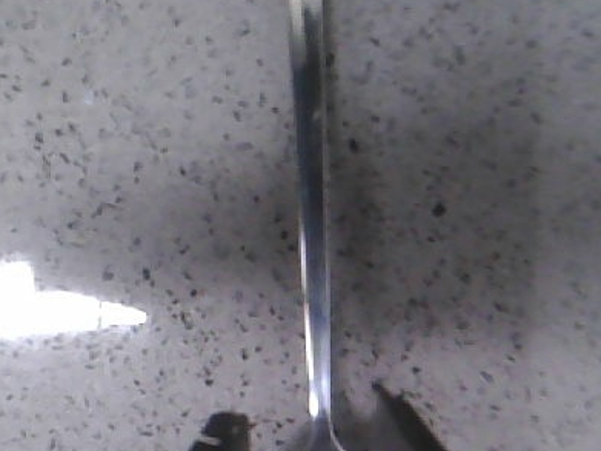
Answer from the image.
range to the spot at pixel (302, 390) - 193 millimeters
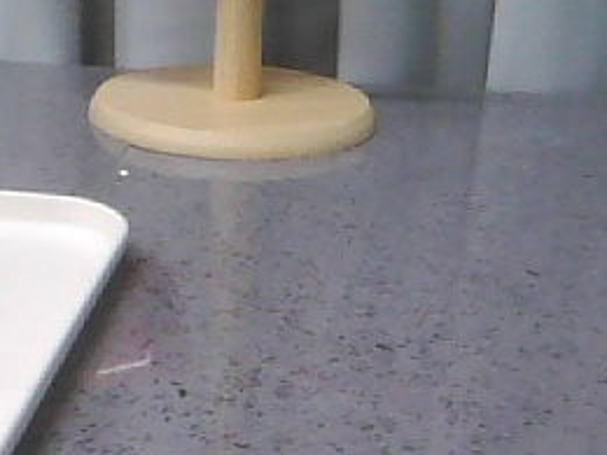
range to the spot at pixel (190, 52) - 700 millimeters
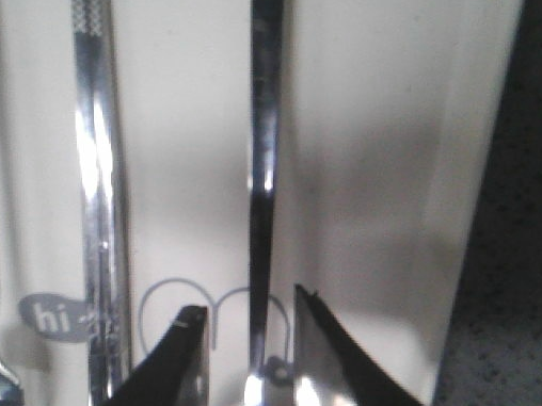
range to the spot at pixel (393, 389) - 80 millimeters
